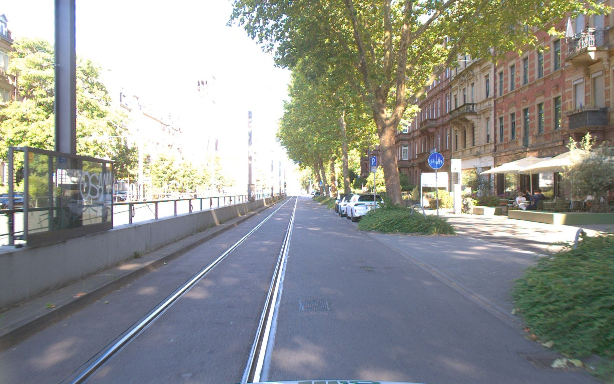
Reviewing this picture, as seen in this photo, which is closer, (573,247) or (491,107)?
(573,247)

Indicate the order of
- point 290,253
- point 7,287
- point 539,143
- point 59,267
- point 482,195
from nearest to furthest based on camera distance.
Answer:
point 7,287
point 59,267
point 290,253
point 539,143
point 482,195

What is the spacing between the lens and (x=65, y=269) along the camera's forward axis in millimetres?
7431

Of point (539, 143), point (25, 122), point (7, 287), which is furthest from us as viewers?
point (25, 122)

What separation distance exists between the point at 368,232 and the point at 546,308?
13.8 m

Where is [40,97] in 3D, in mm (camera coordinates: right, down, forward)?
(-25967, -8319, 49353)

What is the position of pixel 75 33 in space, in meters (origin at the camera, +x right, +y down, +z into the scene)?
(-3.61, -2.26, 7.88)

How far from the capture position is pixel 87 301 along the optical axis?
688 cm

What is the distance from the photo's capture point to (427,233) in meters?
17.8

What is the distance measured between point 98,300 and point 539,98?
34.3 metres

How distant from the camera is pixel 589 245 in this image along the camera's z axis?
7399 millimetres

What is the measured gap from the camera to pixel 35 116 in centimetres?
5004

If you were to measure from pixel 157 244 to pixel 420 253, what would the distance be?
6.38 meters

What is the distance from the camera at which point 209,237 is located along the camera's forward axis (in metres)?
16.4

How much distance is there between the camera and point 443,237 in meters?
16.5

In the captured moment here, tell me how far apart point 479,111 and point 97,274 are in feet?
140

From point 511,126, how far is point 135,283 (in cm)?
3702

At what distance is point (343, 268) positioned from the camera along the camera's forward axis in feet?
33.3

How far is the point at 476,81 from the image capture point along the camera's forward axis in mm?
46956

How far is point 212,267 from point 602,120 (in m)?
24.5

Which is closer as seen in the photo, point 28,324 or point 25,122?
point 28,324

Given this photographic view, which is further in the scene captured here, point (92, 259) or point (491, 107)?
point (491, 107)

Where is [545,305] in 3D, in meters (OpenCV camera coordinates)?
(2.68, 1.28, 5.94)
